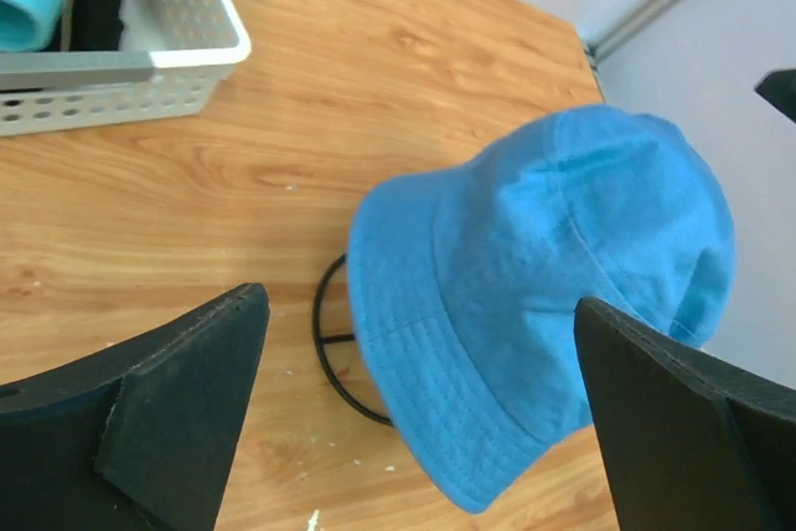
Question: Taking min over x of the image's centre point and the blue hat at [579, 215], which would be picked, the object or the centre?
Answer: The centre

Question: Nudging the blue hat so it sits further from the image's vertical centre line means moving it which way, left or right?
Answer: Right

